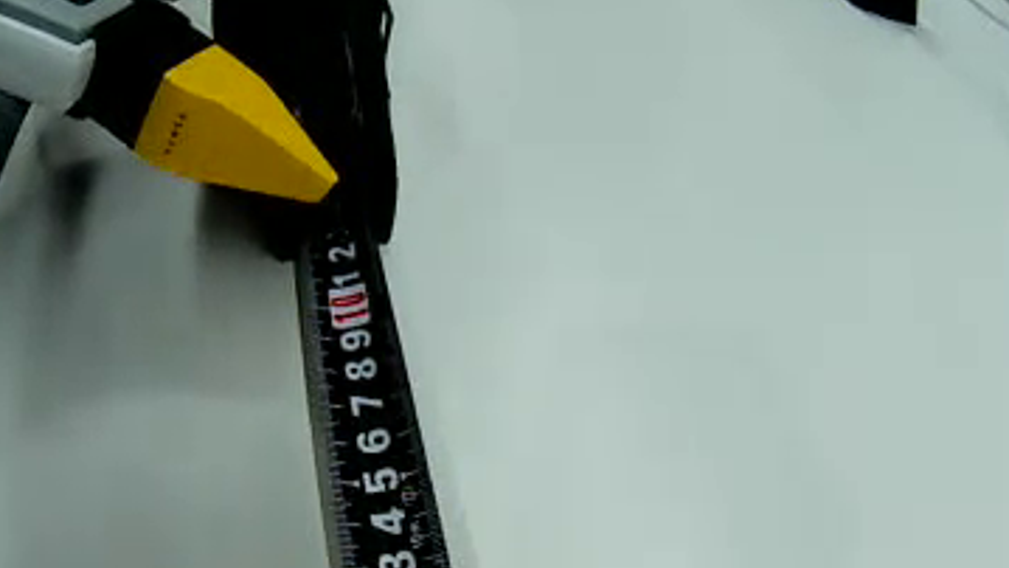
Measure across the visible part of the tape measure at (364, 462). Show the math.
Actual span ≈ 2.2 cm
Endpoints: (321, 472), (422, 450)
Span in the image = √((422 − 321)² + (472 − 450)²) = 103 px
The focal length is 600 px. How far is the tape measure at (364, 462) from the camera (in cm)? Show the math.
Distance = focal length × actual span / span in the image = 600 × 2.2 / 103 = 12.8 cm
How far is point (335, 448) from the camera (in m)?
0.126
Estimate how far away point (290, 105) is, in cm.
14.6
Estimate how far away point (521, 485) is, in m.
0.145
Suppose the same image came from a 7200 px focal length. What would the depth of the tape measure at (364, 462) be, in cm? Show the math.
Distance = focal length × actual span / span in the image = 7200 × 2.2 / 103 = 153.8 cm
